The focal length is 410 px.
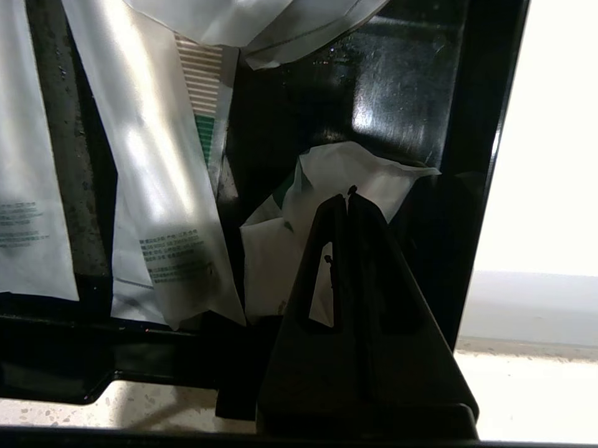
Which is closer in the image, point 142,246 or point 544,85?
point 142,246

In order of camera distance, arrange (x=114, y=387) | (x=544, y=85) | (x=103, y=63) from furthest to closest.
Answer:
1. (x=544, y=85)
2. (x=114, y=387)
3. (x=103, y=63)

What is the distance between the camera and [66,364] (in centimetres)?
15.7

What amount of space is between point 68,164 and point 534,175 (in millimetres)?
309

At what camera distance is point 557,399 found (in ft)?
0.627

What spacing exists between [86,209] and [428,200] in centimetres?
13.8

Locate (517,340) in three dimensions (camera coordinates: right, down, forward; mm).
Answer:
(110, 58, 197)

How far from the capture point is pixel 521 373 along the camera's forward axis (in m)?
0.188

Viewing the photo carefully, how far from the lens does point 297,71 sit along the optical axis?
0.150m

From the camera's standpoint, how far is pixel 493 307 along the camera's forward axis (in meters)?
0.233

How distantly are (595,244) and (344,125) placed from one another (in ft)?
0.879

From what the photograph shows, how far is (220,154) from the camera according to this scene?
15.6cm

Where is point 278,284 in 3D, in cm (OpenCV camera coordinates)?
(-0.8, 2.3, 15.5)

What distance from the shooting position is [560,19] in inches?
11.44

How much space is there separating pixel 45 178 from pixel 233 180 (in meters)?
0.069

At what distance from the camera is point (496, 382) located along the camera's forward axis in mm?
189

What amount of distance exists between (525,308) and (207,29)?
22.8cm

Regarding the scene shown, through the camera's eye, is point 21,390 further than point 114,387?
No

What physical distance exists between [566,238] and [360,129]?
9.56 inches

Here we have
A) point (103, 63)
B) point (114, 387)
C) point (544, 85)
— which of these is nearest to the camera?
point (103, 63)

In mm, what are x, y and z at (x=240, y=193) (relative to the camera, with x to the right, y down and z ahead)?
(-23, -12, 161)

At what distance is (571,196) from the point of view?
1.007 ft

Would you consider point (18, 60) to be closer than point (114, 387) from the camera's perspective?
Yes
